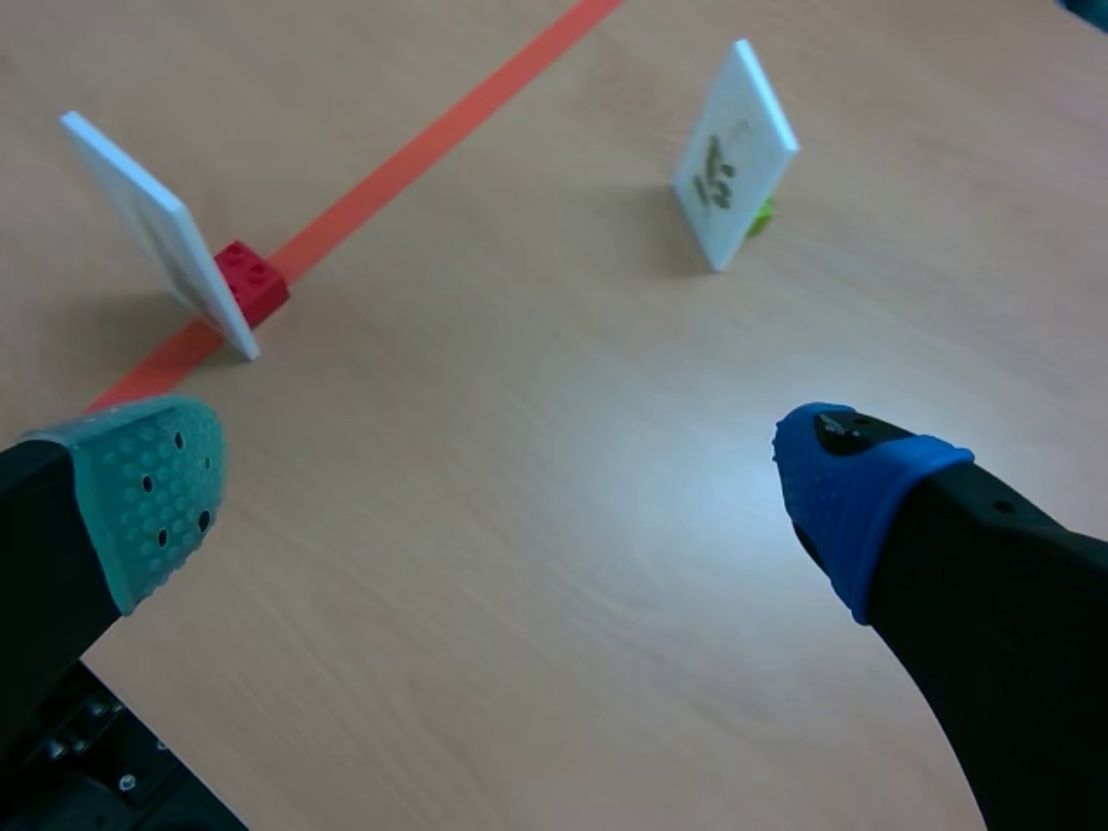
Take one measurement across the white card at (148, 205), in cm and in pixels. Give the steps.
Actual span ≈ 11.7 cm
Edges: (90, 124), (255, 355)
Span in the image = √((255 − 90)² + (355 − 124)²) = 284 px
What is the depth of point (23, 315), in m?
0.33
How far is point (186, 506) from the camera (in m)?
0.10
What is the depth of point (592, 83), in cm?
41.3
